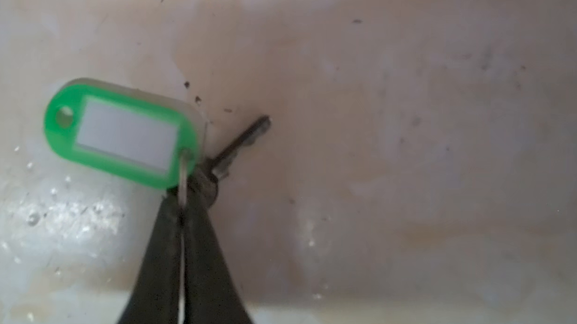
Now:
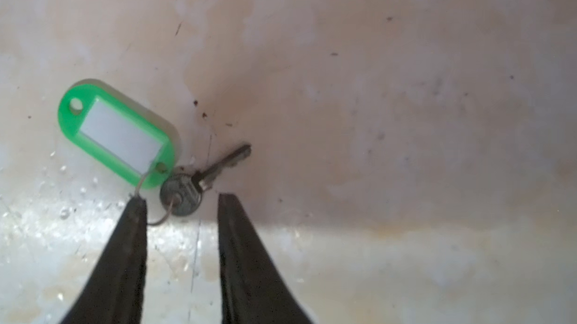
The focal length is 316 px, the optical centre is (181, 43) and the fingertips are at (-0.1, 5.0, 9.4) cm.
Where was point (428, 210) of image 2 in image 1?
[473, 210]
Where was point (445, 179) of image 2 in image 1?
[494, 172]
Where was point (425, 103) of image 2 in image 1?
[470, 79]
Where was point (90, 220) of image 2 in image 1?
[63, 226]
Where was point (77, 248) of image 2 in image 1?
[49, 260]
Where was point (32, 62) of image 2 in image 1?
out of view
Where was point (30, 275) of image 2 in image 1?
out of view
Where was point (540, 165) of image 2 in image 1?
out of view
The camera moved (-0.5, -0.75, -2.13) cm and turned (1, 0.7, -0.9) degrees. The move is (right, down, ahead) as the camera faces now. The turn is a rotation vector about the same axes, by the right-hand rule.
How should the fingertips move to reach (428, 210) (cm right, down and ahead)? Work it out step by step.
Same point in image 1: (473, 210)
Lens distortion: small
Without the rotation = (473, 210) rotated by (-1, -0.7, 0.9) degrees = (466, 220)
Disparity in x = 466 − 428 = 38 px
Pixels from centre = 466 − 181 = 285 px
Depth = (focal length × move right − pixels from centre × move ahead) / disparity = (316 × (-0.5) − 285 × (-2.13)) / 38 = (-158 − (-607.05)) / 38 = 449.05 / 38 = 11.8 cm
Right of the camera ≈ 9.2 cm
Down from the camera ≈ 5.9 cm
Offset = (right, down, depth) − fingertips = (9.2, 5.9, 11.8) − (-0.1, 5.0, 9.4) = (9.3, 0.9, 2.4) cm
Between the fingers? no
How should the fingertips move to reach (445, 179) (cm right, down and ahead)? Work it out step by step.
Same point in image 1: (494, 172)
Lens distortion: small
Without the rotation = (494, 172) rotated by (-1, -0.7, 0.9) degrees = (487, 182)
Disparity in x = 487 − 445 = 42 px
Pixels from centre = 487 − 181 = 306 px
Depth = (focal length × move right − pixels from centre × move ahead) / disparity = (316 × (-0.5) − 306 × (-2.13)) / 42 = (-158 − (-651.78)) / 42 = 493.78 / 42 = 11.8 cm
Right of the camera ≈ 9.9 cm
Down from the camera ≈ 4.8 cm
Offset = (right, down, depth) − fingertips = (9.9, 4.8, 11.8) − (-0.1, 5.0, 9.4) = (10.0, -0.2, 2.4) cm
Between the fingers? no
